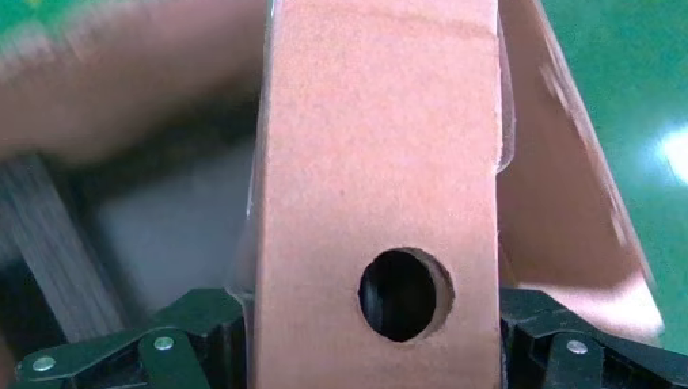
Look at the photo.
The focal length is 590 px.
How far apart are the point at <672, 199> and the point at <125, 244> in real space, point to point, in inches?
20.3
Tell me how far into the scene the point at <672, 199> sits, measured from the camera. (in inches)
23.2
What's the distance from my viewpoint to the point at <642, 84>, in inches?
23.1
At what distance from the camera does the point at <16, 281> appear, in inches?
16.7
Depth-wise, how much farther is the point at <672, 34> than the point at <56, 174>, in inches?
6.1
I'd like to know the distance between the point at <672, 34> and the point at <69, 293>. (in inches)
23.5
